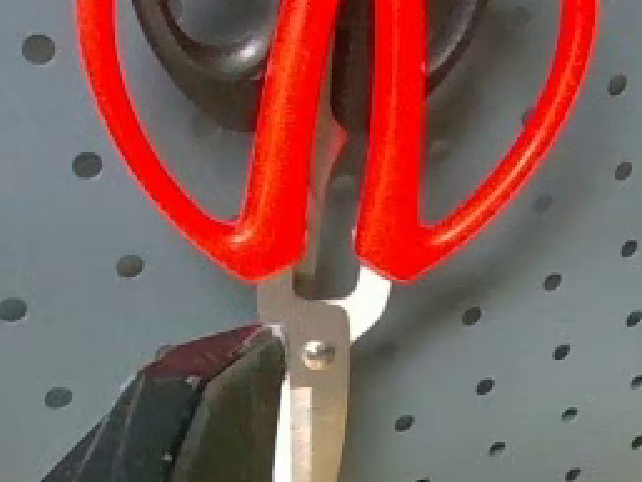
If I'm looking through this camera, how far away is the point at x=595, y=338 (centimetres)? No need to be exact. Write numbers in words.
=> Twenty-seven centimetres
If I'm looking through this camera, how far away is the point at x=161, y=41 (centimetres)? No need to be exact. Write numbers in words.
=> Seventeen centimetres
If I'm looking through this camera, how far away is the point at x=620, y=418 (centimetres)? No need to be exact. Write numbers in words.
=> Twenty-nine centimetres
